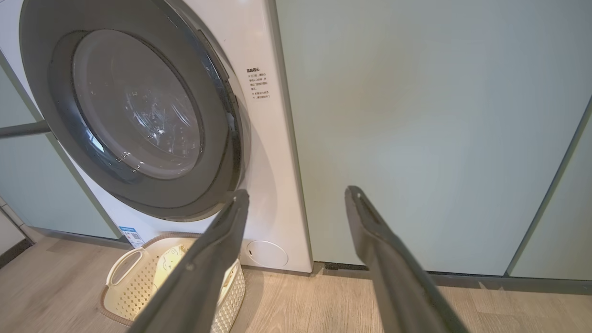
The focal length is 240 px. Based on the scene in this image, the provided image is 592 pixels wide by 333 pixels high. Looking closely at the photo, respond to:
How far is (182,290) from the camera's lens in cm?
6.1

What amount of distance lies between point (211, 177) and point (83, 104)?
0.326m

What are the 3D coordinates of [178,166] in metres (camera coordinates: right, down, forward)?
(-0.263, 0.001, 0.515)

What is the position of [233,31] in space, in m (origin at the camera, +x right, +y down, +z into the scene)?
(-0.091, -0.196, 0.329)

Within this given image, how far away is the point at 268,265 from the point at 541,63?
0.668 m

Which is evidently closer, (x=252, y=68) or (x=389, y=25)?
(x=389, y=25)

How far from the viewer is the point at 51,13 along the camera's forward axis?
35.2cm

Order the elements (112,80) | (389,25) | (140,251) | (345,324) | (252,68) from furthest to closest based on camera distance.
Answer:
(140,251)
(345,324)
(112,80)
(252,68)
(389,25)

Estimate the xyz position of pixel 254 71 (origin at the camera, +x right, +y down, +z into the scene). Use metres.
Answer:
(-0.064, -0.147, 0.355)

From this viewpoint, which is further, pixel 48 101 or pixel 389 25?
pixel 48 101

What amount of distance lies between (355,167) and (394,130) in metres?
0.091

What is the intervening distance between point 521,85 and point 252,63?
378 millimetres

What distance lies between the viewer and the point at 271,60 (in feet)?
1.117

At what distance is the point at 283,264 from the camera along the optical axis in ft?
2.028

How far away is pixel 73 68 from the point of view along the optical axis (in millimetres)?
428

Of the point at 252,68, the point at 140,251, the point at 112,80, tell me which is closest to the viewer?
the point at 252,68

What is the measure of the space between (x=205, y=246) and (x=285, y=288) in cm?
61.8

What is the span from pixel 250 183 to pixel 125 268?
1.316ft

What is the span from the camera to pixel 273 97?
372 mm

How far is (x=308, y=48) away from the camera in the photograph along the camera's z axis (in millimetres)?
324

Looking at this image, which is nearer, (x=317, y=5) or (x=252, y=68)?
(x=317, y=5)

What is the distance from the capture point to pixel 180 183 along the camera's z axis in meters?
0.503

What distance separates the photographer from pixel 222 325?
1.586 ft
